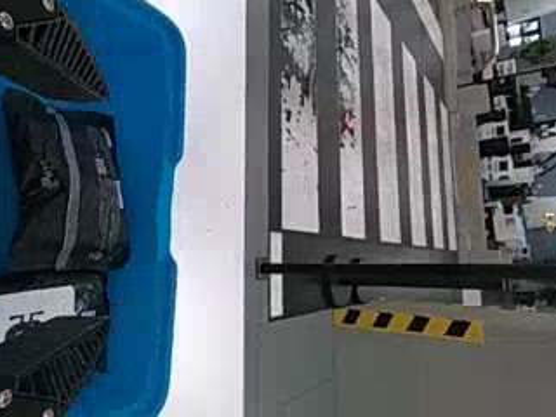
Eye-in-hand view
real length of the black package at (72,238) ... 124 mm
the black package at (72,238) z distance from camera ... 268 mm
